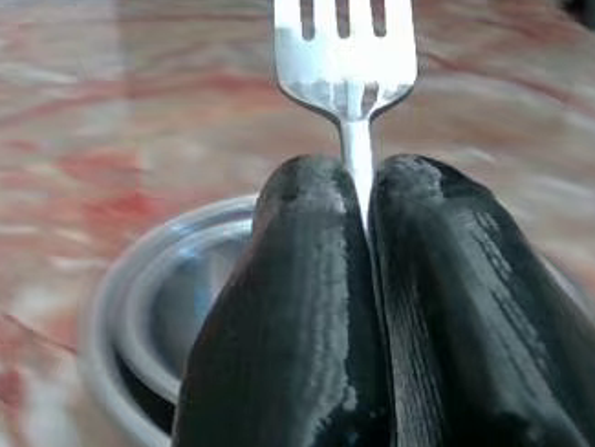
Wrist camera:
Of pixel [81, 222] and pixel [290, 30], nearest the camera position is pixel [290, 30].
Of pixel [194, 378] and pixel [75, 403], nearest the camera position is pixel [194, 378].
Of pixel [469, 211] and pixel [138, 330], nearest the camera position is pixel [469, 211].
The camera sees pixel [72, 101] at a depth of 23 inches.
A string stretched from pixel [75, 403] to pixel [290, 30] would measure 8 inches.
